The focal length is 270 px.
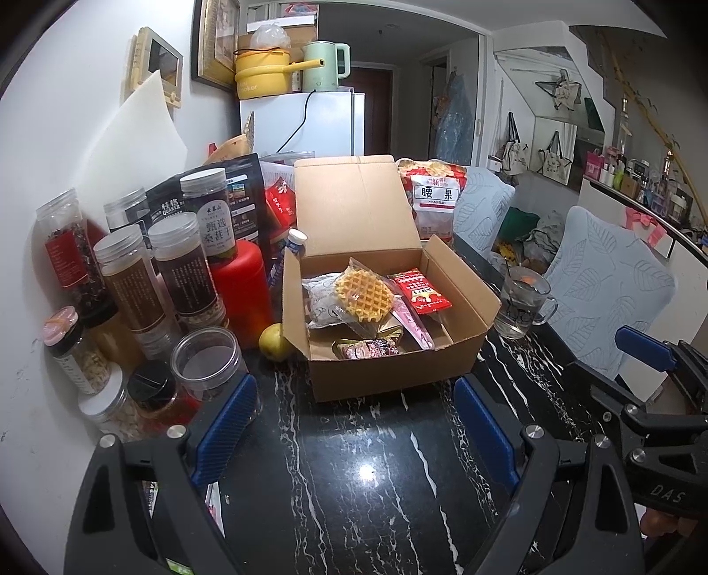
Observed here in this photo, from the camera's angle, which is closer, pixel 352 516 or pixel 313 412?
pixel 352 516

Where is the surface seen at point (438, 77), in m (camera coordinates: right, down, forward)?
(0.976, -2.530, 2.216)

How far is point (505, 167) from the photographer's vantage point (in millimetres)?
1725

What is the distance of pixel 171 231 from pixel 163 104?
1.362 feet

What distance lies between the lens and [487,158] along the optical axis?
1.74m

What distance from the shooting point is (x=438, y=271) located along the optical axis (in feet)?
1.49

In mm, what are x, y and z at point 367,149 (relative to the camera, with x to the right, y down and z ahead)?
(215, -2172, 3522)

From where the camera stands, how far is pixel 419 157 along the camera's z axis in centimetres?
303.7

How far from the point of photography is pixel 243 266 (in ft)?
1.10

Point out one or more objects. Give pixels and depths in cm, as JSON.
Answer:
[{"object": "open brown cardboard box", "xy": [385, 367], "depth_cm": 30.7}, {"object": "red sachet", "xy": [421, 292], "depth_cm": 43.2}, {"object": "wrapped golden waffle", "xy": [364, 295], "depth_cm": 39.3}]

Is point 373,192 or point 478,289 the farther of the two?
point 373,192

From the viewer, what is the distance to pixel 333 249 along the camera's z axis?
0.48m

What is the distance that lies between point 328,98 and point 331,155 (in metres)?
0.25

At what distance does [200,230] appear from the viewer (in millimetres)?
280

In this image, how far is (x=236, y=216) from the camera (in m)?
0.41

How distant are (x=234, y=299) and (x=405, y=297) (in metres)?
0.27

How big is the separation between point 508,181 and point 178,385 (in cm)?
242.1

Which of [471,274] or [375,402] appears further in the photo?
[471,274]
